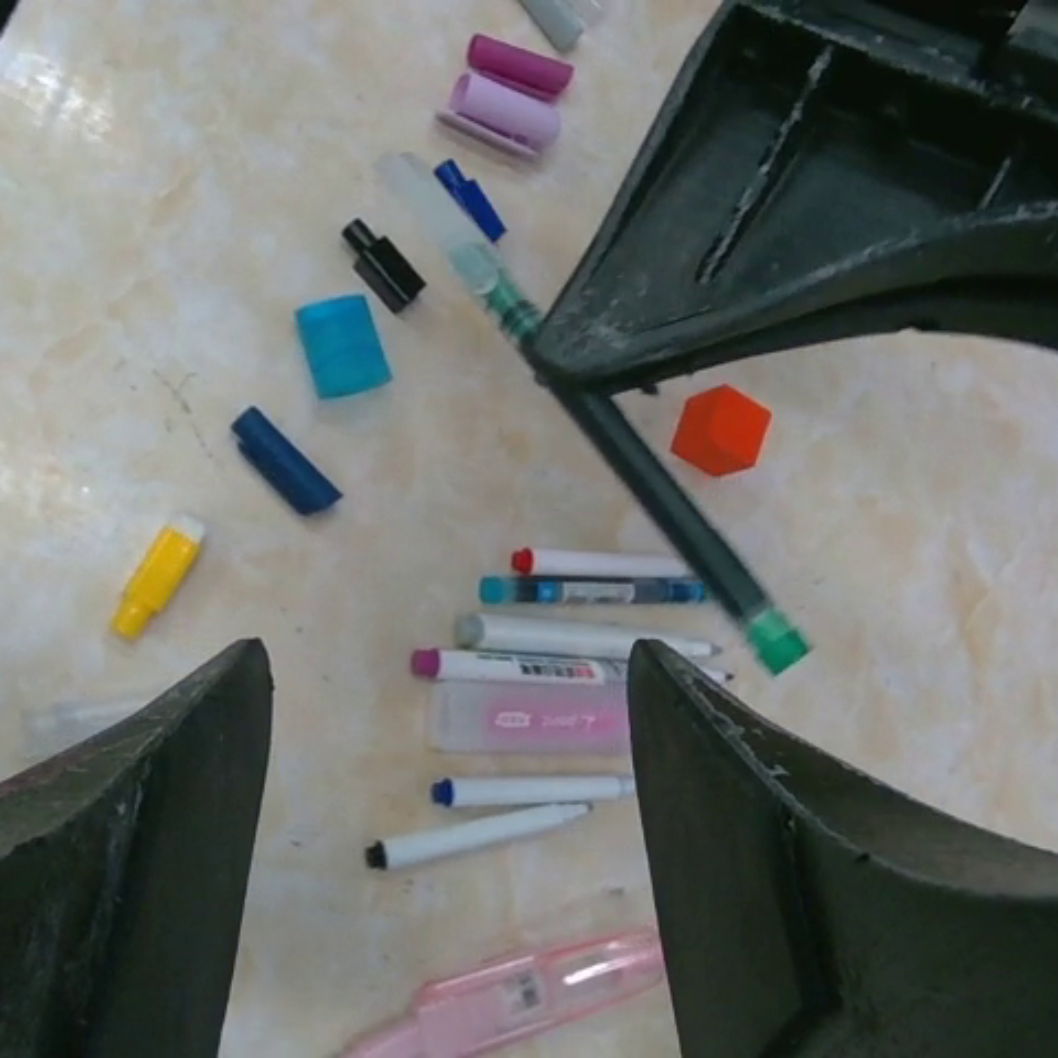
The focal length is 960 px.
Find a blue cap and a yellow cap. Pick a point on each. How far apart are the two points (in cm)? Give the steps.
Blue cap: pixel (283, 463), depth ≈ 30.9 cm
Yellow cap: pixel (159, 574), depth ≈ 28.8 cm
Gap across the image ≈ 4.8 cm
Depth gap = 30.9 - 28.8 = 2.1 cm
Total distance = √(gap across the image² + depth gap²) = √(4.8² + 2.1²) = 5.2 cm
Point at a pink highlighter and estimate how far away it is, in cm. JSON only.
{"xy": [523, 992], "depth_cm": 31.5}
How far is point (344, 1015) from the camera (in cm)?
30.7
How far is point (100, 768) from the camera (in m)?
0.094
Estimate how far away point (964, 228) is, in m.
0.171
